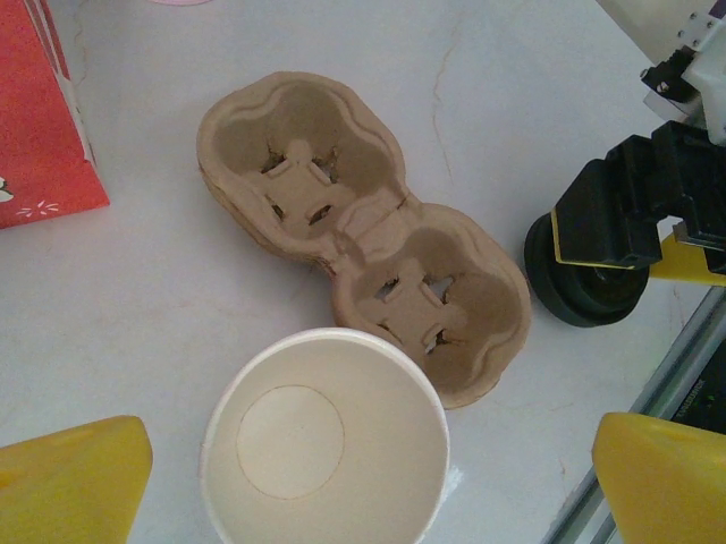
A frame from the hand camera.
The red bag near (40, 112) would vanish from the frame earliest under a pan in which direction, left or right? right
With the gripper at the image centre, which of its sides is more likely to bump the red bag near (40, 112), left or right? left
